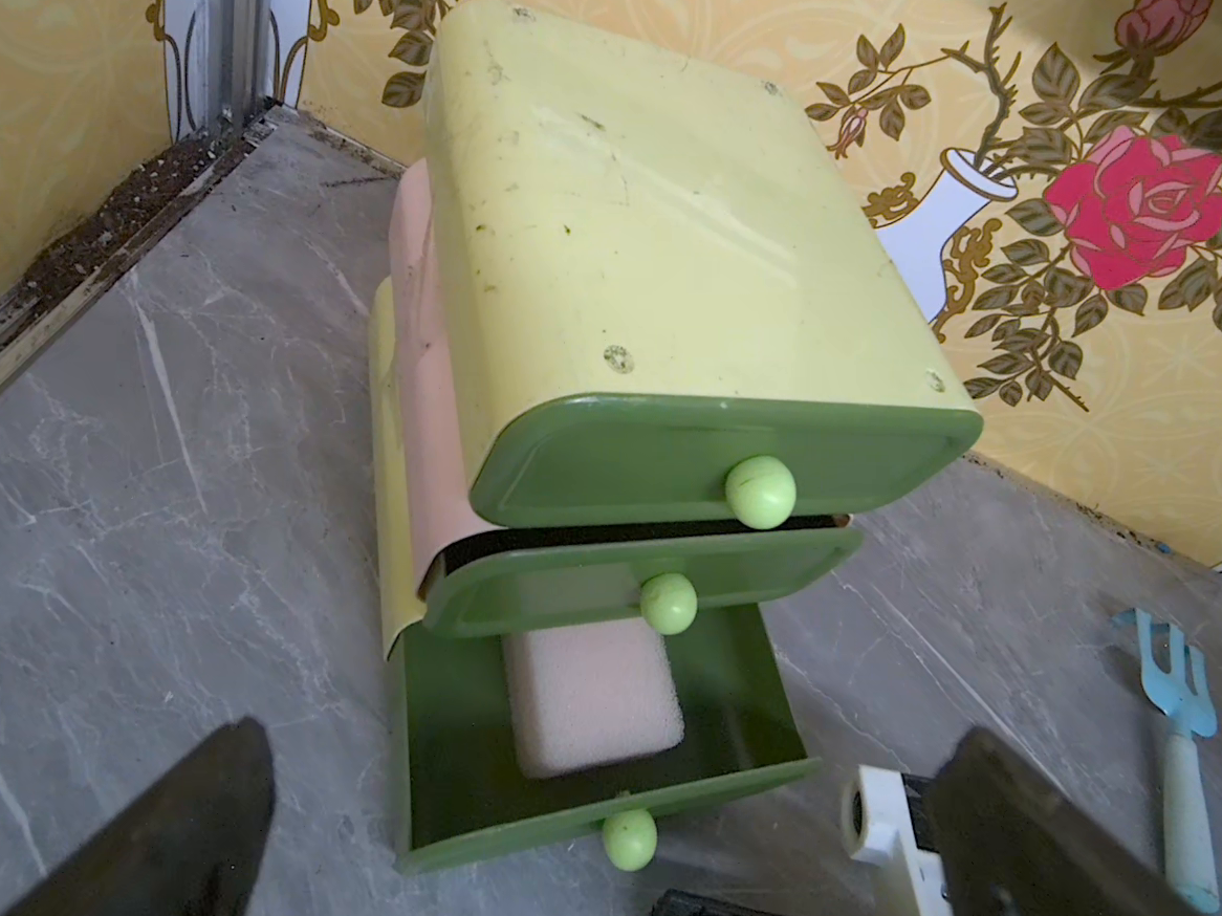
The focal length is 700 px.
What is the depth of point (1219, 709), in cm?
57.0
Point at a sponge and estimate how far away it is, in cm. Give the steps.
Position in the image: (596, 712)
Endpoints: (511, 708), (674, 685)
Apparent size = sqrt((674 - 511)^2 + (708 - 685)^2) = 165 px
True size ≈ 7.5 cm
Distance from the camera = focal length * true size / apparent size = 700 * 7.5 / 165 = 31.8 cm
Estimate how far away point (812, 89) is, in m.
0.499
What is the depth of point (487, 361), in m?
0.211
